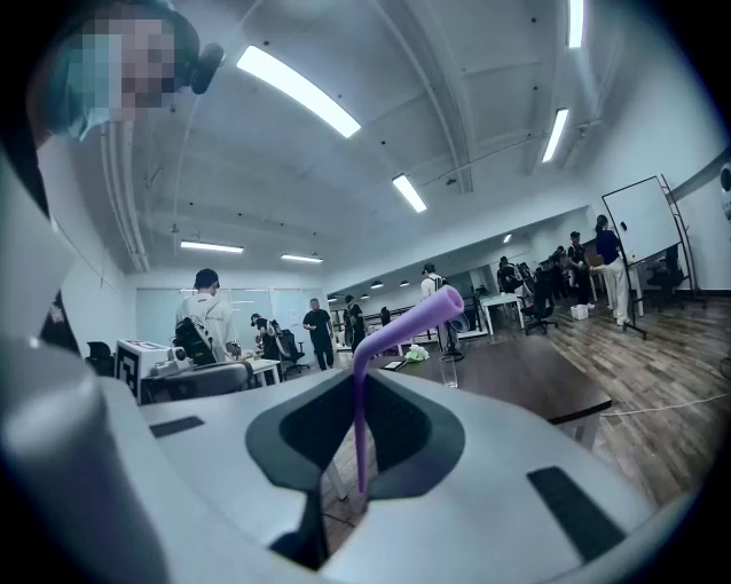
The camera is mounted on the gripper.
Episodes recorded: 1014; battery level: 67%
- Say which is nearer to the lens: the spot at (369, 304) or the spot at (205, 261).
- The spot at (205, 261) is nearer the lens.
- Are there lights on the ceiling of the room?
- Yes, there are.
- Is the spot at (249, 252) or the point near (449, 371) the nearer one?
- The point near (449, 371), it seems.
- how far away is the spot at (230, 266) from the camera in this shot
- 3.90 m, roughly.
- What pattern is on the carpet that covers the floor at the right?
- The floor at the right isn't carpeted; it has a wood-plank look.
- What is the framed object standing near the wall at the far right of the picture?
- It is a whiteboard on a stand.
- Using depth, how far is the spot at (249, 252) from the spot at (481, 341)?
- Straight line: 6.20 m.
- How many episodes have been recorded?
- 1014 episodes have been recorded.
